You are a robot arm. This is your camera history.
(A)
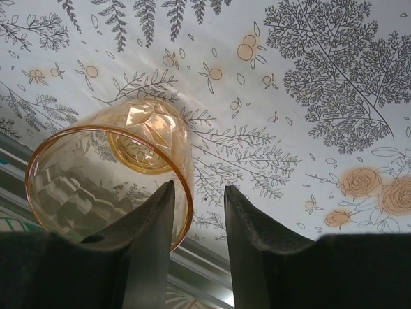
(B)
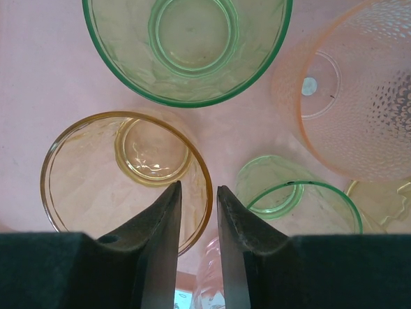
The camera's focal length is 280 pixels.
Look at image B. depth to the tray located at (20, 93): 20.5 centimetres
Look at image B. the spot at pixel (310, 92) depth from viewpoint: 20.4 centimetres
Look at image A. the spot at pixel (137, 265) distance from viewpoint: 6.4 centimetres
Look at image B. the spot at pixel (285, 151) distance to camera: 22.1 centimetres
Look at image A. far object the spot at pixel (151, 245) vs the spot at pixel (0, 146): The spot at pixel (0, 146)
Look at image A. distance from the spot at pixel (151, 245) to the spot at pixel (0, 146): 21.6 centimetres
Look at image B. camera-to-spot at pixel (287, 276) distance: 4.0 centimetres
